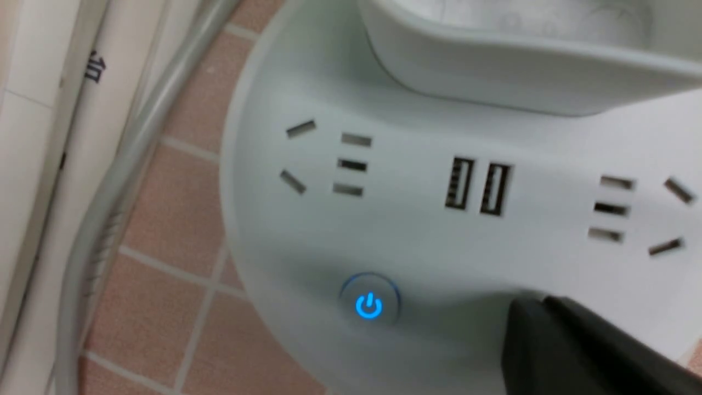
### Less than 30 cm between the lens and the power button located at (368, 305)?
Yep.

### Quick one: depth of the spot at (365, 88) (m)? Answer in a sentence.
The spot at (365, 88) lies at roughly 0.121 m from the camera.

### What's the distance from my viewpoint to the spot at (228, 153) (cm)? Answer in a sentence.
Seen from the camera, the spot at (228, 153) lies at a depth of 13.1 cm.

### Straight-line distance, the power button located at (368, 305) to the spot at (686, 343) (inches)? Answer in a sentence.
The estimated distance from the spot at (686, 343) to the power button located at (368, 305) is 3.1 in.

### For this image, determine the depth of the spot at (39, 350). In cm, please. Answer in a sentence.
The distance from the camera to the spot at (39, 350) is 16.6 cm.

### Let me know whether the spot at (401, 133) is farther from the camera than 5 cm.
Yep.

